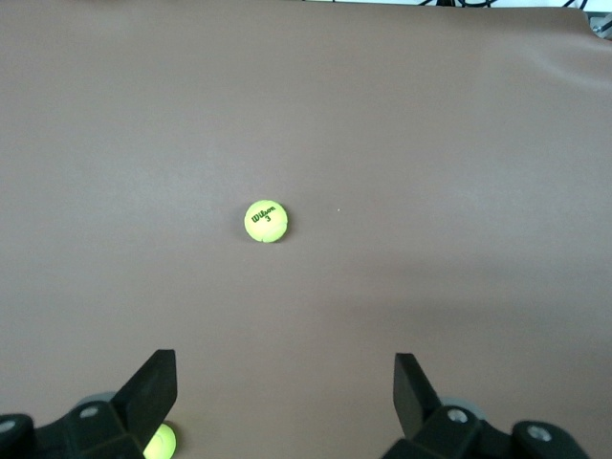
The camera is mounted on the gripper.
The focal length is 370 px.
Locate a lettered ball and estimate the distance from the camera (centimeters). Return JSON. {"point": [266, 220], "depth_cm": 57.4}
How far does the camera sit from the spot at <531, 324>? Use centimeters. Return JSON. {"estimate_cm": 64.4}
